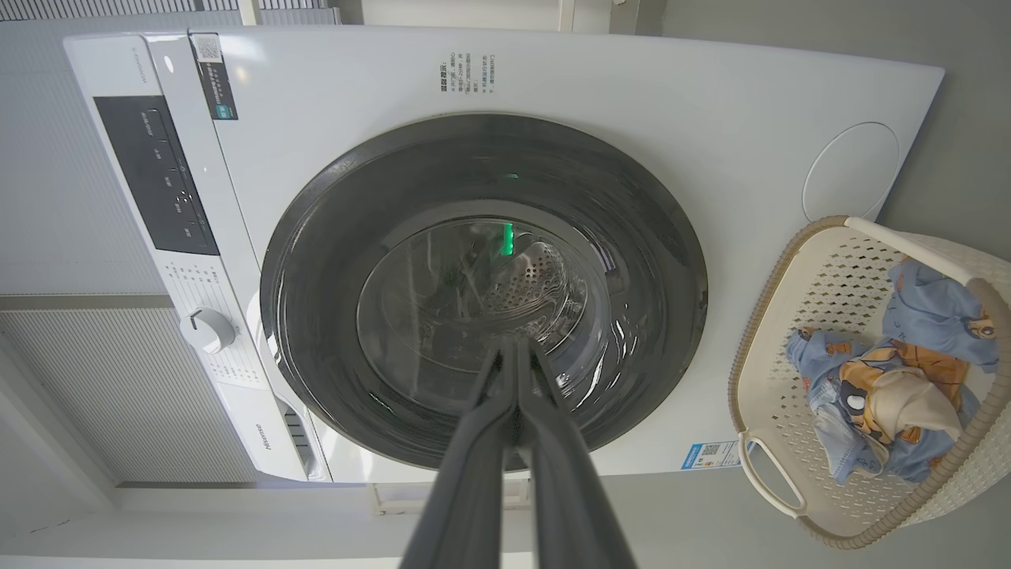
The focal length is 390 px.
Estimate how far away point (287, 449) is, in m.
0.546
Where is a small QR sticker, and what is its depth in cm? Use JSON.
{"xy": [205, 40], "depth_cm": 29.5}
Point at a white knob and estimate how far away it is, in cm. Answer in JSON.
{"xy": [205, 326], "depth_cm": 41.9}
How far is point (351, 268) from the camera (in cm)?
38.8
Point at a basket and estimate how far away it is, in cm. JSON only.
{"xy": [826, 293], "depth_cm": 42.3}
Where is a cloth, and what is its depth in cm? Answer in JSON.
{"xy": [935, 317], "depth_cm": 29.7}
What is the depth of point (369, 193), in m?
0.328
